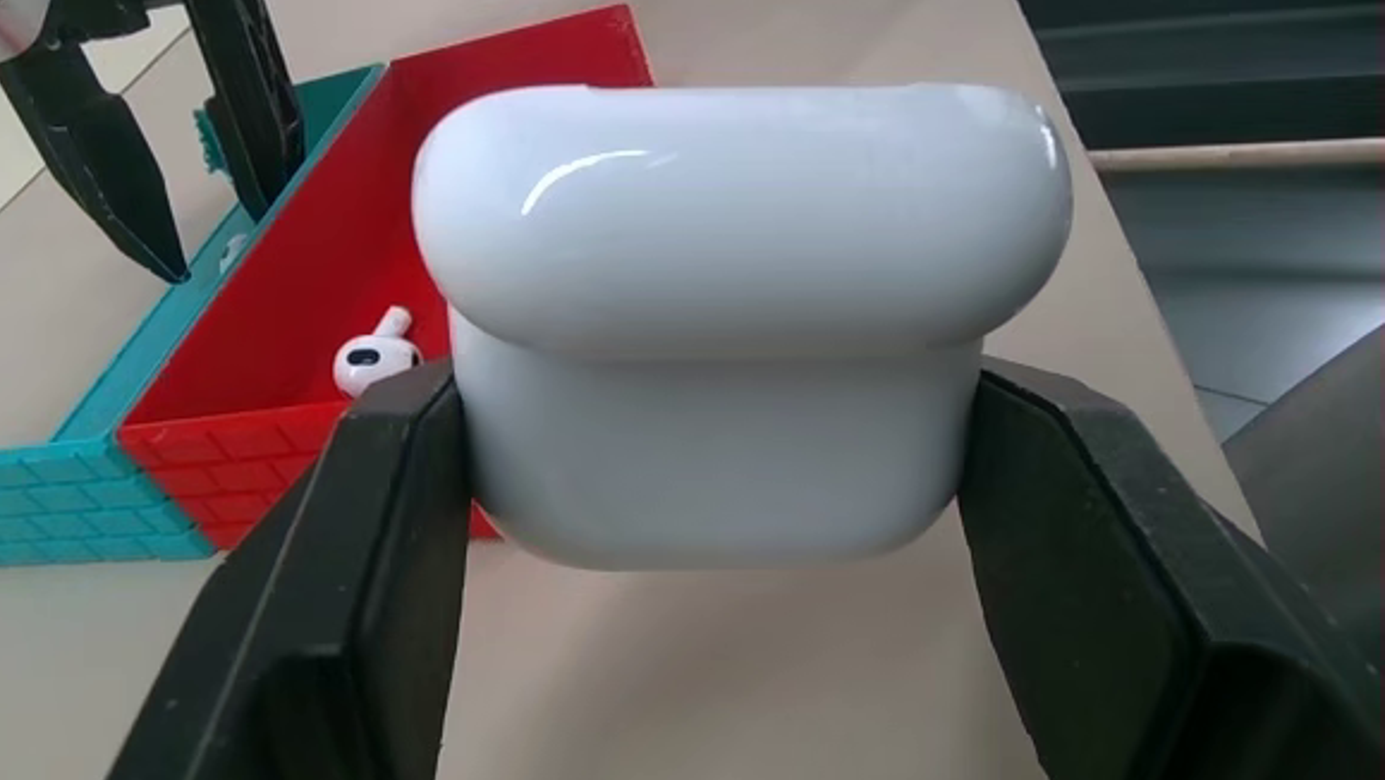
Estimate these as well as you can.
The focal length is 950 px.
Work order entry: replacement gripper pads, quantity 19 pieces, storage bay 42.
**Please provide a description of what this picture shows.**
A dark gripper holds a glossy white case above a pale surface, with a red box and a teal box, a white earbud, and a second dark gripper visible behind it.

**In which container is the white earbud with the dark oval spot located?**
In the red box.

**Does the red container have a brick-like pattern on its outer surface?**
Yes, it does.

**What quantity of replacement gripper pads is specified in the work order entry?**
19 pieces.

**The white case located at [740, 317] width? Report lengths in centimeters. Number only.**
5

